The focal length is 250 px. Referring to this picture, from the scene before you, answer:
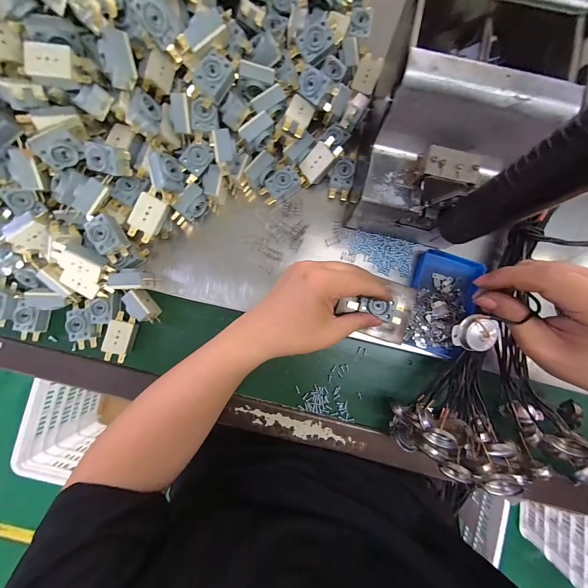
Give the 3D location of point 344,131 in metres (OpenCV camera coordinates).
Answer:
(0.060, -0.194, 0.301)

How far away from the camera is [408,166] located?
0.757 ft

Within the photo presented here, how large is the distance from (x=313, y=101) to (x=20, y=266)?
0.387 metres

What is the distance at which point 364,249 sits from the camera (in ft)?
1.001

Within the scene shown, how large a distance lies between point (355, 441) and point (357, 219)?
0.265m

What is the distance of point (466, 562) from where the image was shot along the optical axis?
23.6 cm

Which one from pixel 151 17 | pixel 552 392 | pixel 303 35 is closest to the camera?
pixel 151 17

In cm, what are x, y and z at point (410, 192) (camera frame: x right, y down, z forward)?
(10.6, -9.3, 23.0)

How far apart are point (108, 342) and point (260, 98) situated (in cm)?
32.5

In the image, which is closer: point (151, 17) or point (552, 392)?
point (151, 17)

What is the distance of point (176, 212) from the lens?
290 millimetres

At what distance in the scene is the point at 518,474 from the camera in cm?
25.5

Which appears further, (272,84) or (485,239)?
(485,239)

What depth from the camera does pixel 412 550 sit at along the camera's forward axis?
0.227m

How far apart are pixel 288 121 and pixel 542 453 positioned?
17.13 inches

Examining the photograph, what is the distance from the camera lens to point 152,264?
30.8 cm

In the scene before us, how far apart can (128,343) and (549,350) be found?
40.7 centimetres

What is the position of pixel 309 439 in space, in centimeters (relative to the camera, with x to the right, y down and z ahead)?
(1.9, 17.7, 30.8)

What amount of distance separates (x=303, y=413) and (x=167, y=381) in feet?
0.531

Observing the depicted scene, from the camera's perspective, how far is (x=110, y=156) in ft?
0.826

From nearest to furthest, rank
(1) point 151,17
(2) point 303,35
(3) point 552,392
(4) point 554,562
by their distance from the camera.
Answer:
(1) point 151,17
(2) point 303,35
(3) point 552,392
(4) point 554,562

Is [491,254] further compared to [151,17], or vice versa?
[491,254]

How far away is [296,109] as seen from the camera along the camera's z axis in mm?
275
